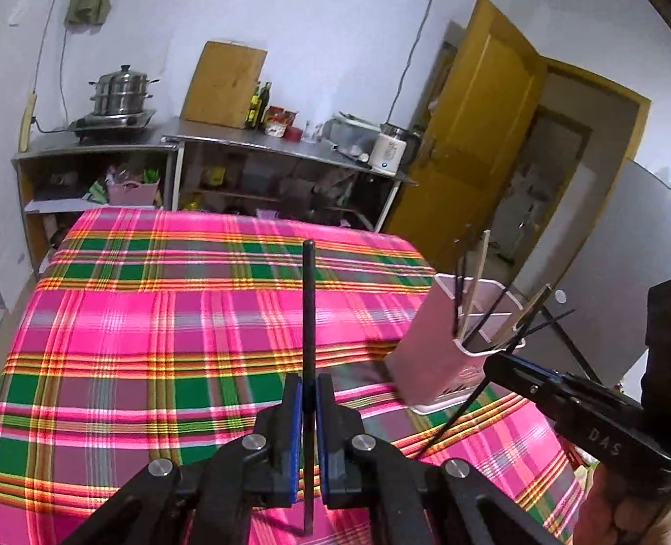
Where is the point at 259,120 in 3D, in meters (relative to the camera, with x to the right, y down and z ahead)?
(-0.370, -0.788, 1.375)

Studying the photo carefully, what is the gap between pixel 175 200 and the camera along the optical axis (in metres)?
1.100

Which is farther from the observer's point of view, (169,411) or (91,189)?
(91,189)

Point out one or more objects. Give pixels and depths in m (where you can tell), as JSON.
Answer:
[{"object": "plaid tablecloth", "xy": [167, 354], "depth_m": 0.276}, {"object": "black chopstick", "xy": [309, 314]}, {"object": "yellow door", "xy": [472, 132], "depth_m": 1.504}]

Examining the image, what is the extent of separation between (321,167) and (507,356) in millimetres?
1590

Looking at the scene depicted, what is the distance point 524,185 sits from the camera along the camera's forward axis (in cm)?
325.9

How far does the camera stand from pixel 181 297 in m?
0.353

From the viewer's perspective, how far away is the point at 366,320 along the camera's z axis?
17.48 inches

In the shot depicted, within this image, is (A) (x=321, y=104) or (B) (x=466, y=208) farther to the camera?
(B) (x=466, y=208)

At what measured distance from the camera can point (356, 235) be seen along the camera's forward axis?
0.709m

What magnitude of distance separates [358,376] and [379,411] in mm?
52

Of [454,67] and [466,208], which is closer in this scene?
[454,67]

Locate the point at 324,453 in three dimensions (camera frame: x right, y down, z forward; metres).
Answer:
(-0.002, 0.048, 0.071)

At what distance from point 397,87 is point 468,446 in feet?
6.077

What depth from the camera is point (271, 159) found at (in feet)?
4.871

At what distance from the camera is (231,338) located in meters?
0.327

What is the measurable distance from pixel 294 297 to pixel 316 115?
1419 mm

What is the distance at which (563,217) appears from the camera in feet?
7.635
